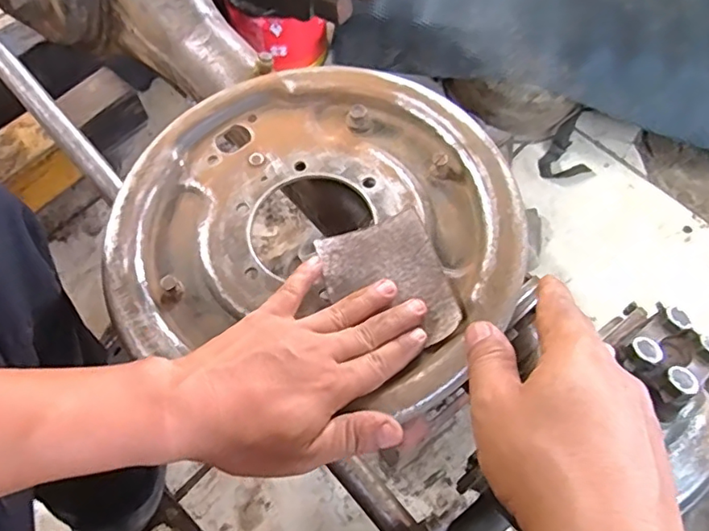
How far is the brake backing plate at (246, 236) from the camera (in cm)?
41.5
